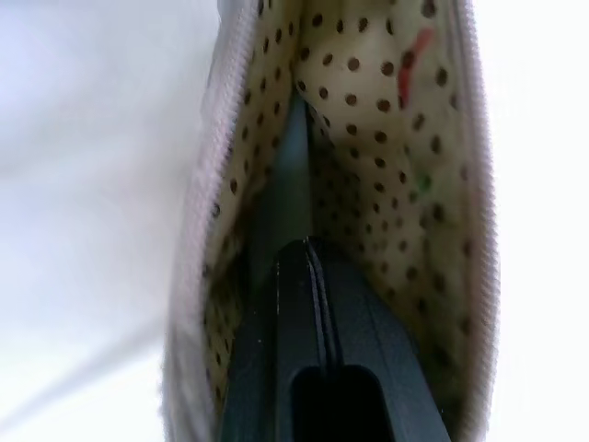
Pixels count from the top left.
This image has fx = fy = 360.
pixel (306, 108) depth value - 10.5 cm
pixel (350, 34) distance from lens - 8.5 cm
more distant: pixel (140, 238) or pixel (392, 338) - pixel (140, 238)
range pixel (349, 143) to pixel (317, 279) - 4.2 cm
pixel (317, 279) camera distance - 7.0 cm
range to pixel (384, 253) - 9.0 cm
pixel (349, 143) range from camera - 9.6 cm
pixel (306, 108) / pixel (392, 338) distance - 7.0 cm
